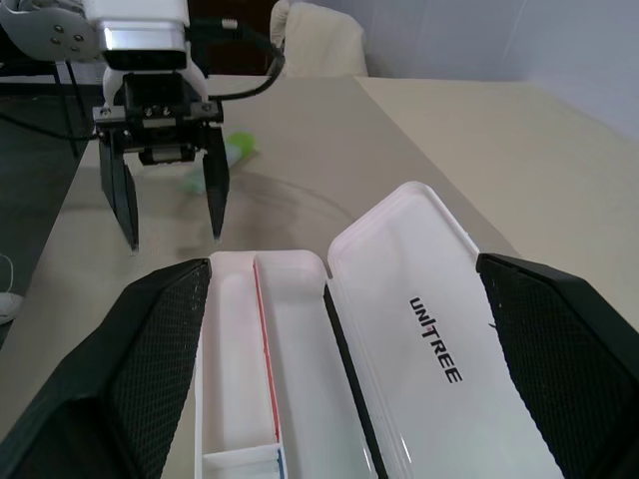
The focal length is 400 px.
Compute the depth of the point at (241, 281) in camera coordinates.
About 28.8 cm from the camera.

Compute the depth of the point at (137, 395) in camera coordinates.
About 6.2 cm from the camera.

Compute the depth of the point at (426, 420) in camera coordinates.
About 19.3 cm from the camera.

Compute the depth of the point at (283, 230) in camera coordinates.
About 35.1 cm from the camera.

